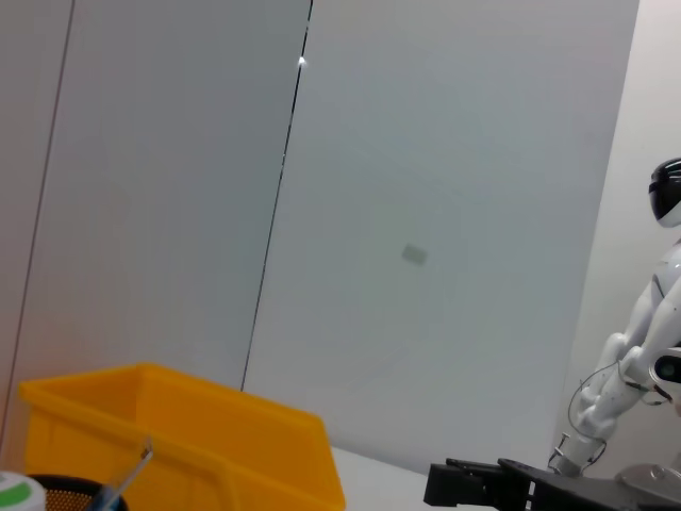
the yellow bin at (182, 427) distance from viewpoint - 570 millimeters
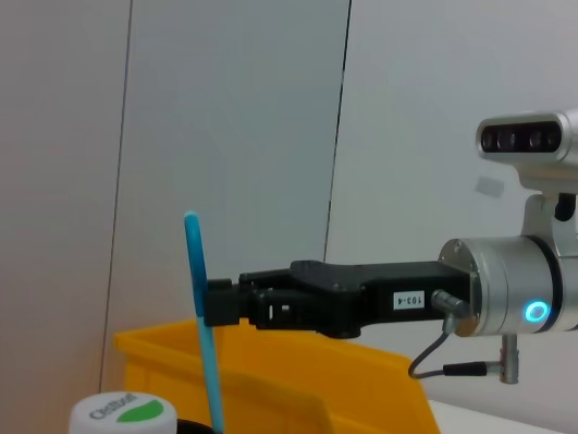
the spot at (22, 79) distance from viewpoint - 426 millimeters
